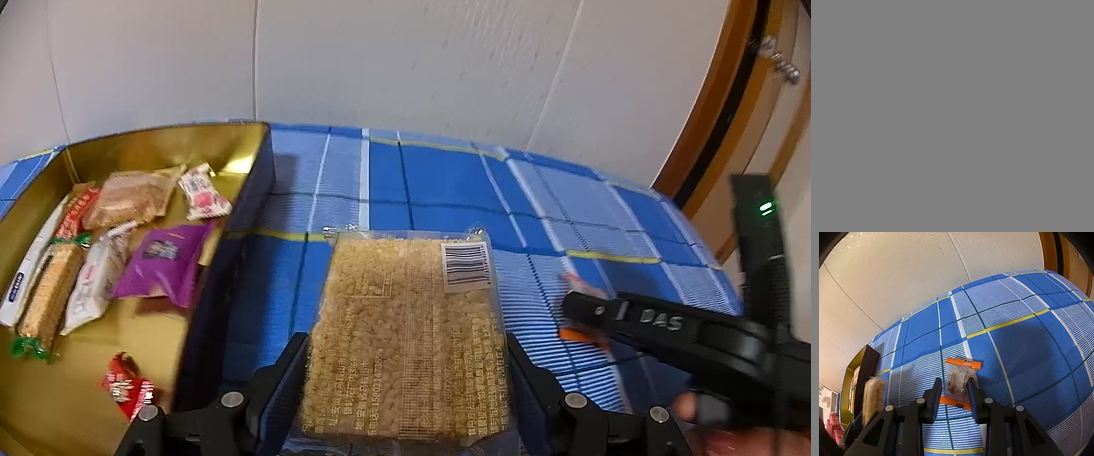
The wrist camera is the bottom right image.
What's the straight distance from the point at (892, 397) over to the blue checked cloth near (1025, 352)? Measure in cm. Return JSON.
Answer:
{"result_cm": 23.2}
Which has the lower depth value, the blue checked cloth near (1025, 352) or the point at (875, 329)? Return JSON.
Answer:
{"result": "blue checked cloth near (1025, 352)"}
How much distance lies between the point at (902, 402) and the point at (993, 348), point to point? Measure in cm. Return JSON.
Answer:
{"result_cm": 16.5}
